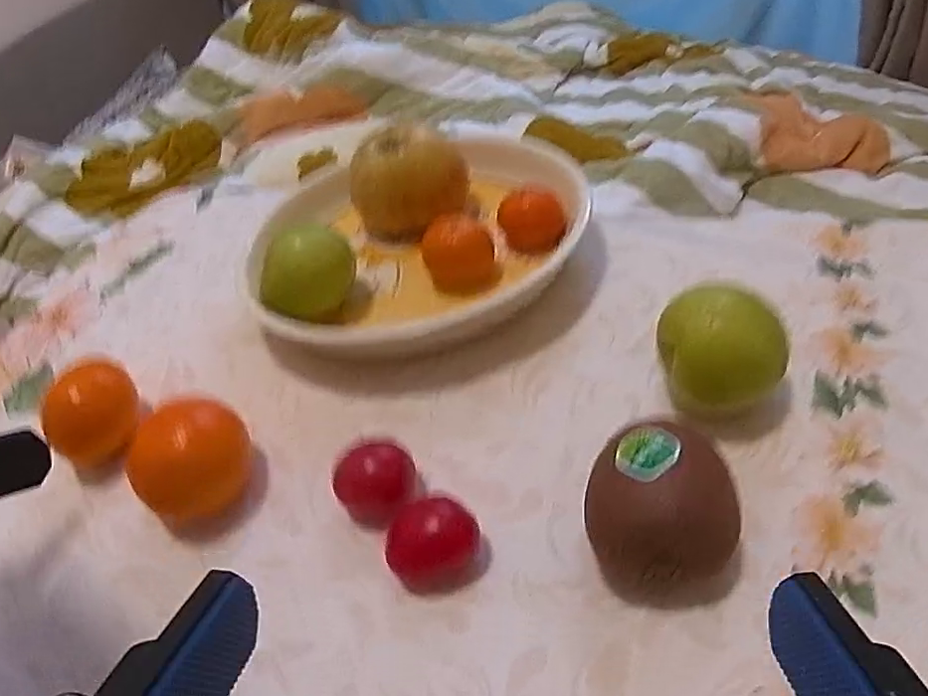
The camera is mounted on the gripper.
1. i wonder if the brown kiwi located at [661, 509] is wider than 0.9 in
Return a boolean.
true
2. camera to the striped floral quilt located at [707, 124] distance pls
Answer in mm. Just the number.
693
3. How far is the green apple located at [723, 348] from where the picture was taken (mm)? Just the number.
221
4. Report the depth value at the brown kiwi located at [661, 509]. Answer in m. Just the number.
0.183
